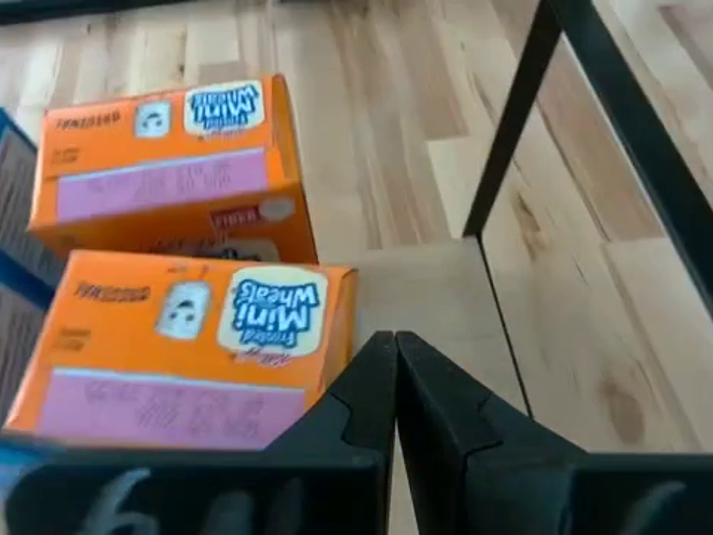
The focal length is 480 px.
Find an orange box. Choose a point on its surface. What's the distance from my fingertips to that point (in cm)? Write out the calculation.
Where the fingertips would meet: at (400, 356), depth ~ 11.0 cm
Orange box: at (168, 176), depth ~ 12.4 cm
Ahead = object depth - fingertip depth = 12.4 - 11.0 = 1.4 cm
Right of the fingertips ~ -5.9 cm
Down from the fingertips ~ -4.4 cm
Distance = sqrt(ahead**2 + right**2 + down**2) = sqrt(1.4**2 + (-5.9)**2 + (-4.4)**2) = 7.5 cm
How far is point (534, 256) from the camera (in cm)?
29.8
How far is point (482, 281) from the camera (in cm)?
24.3
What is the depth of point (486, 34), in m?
0.40
